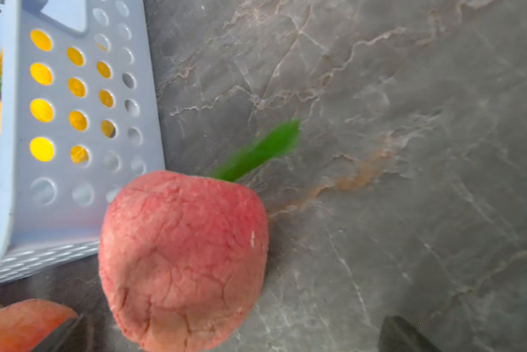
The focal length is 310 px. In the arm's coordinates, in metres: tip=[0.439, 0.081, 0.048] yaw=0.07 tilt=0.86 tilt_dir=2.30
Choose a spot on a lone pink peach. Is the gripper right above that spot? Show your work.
Lone pink peach: pixel (184, 263)
Going straight down, the gripper lands at: (291, 304)
Offset right in the image: about -0.014 m
Offset up in the image: about 0.018 m
Image right, in the arm's axes = (cos(yaw), sin(yaw)) = (cos(0.07), sin(0.07)) = (0.998, 0.070)
Image up, in the arm's axes = (-sin(yaw), cos(yaw)) = (-0.070, 0.998)
Move = offset right * image right + offset up * image up = -0.014 * (0.998, 0.070) + 0.018 * (-0.070, 0.998) = (-0.015, 0.017) m
Target = tip + move = (0.439, 0.081) + (-0.015, 0.017) = (0.424, 0.098) m
Distance to move = sqrt((-0.015)^2 + 0.017^2) = 0.023 m
Lined up (within 0.02 m)? 0.023 >= 0.02, so no
